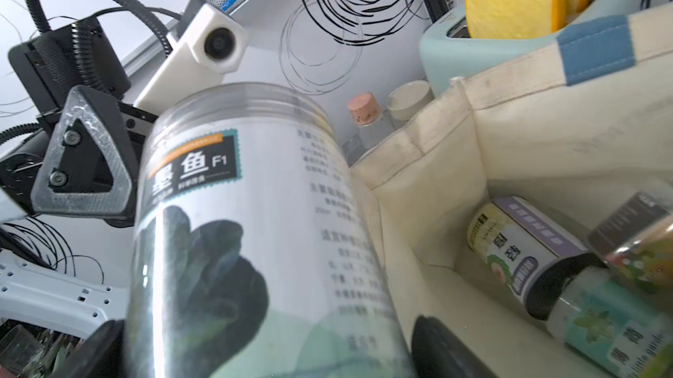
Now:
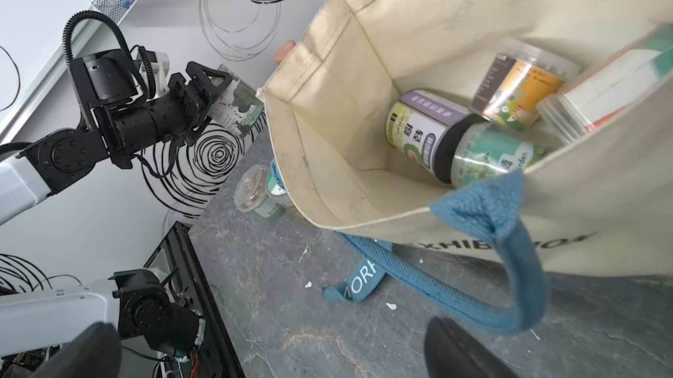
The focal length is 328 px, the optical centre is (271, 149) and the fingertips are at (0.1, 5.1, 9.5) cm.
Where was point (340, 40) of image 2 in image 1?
[449, 136]
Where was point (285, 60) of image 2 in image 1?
[381, 142]
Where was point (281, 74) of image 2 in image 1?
[373, 159]
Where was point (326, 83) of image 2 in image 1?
[420, 177]
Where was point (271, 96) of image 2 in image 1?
[357, 179]
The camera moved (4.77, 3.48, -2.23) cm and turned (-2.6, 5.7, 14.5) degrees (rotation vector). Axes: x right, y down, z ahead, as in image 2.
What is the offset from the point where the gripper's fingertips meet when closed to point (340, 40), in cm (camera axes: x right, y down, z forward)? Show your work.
Match in image 1: (449, 136)
Lens distortion: small
With the camera's turn undone = (449, 136) rotated by (2.6, -5.7, -14.5) degrees = (400, 84)
Parallax in x = 400 - 340 = 60 px
Pixels from centre = 400 - 271 = 129 px
Depth = (focal length × move right - pixels from centre × move ahead) / parallax = (328 × 4.77 - 129 × (-2.23)) / 60 = (1564.56 - (-287.67)) / 60 = 1852.23 / 60 = 30.9 cm
Right of the camera ≈ 6.5 cm
Down from the camera ≈ -9.6 cm
Offset = (right, down, depth) - fingertips = (6.5, -9.6, 30.9) - (0.1, 5.1, 9.5) = (6.4, -14.7, 21.4) cm
Between the fingers? no
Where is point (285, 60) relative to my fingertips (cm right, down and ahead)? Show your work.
Match in image 1: (381, 142)
Lens distortion: small
With the camera's turn undone = (381, 142) rotated by (2.6, -5.7, -14.5) degrees = (340, 105)
Parallax in x = 340 - 285 = 55 px
Pixels from centre = 340 - 271 = 69 px
Depth = (focal length × move right - pixels from centre × move ahead) / parallax = (328 × 4.77 - 69 × (-2.23)) / 55 = (1564.56 - (-153.87)) / 55 = 1718.43 / 55 = 31.2 cm
Right of the camera ≈ 1.4 cm
Down from the camera ≈ -7.8 cm
Offset = (right, down, depth) - fingertips = (1.4, -7.8, 31.2) - (0.1, 5.1, 9.5) = (1.3, -12.9, 21.7) cm
Between the fingers? no
